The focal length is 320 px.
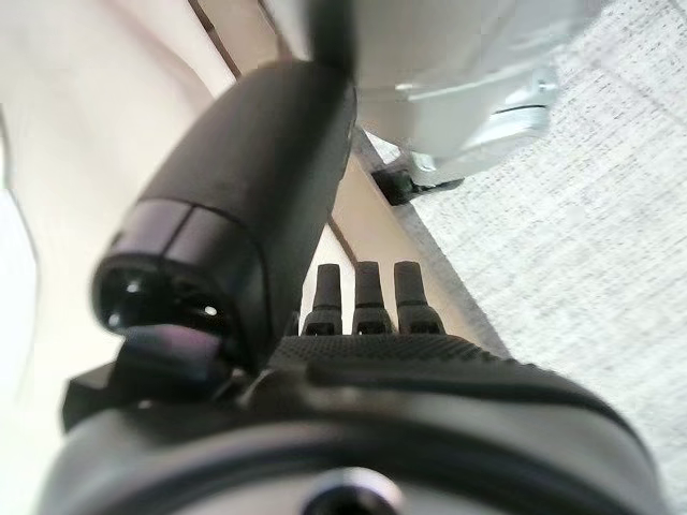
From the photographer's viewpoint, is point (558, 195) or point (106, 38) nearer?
point (106, 38)

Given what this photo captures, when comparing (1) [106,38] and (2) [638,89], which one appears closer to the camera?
(1) [106,38]

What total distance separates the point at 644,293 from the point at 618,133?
0.281m

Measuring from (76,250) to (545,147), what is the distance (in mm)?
694

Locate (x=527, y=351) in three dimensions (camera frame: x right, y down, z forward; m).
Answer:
(0.398, 0.182, 0.616)

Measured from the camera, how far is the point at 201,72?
408 mm

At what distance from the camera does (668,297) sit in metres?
0.557

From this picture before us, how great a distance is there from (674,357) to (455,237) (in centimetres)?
44.3

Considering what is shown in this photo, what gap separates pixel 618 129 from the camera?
53.4 cm

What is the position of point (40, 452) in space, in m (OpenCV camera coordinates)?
(-0.294, 0.208, 0.338)

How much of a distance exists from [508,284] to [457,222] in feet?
0.488

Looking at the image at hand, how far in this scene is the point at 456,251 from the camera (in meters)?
0.612

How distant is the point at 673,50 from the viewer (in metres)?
0.502

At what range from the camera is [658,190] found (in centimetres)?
53.6

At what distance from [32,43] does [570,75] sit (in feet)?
2.434

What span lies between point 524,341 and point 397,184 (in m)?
0.383

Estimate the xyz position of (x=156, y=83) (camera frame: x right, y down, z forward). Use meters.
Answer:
(-0.178, -0.190, 0.357)

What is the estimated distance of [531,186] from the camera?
57.2 centimetres

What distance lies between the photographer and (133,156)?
1.089 feet

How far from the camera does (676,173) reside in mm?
527
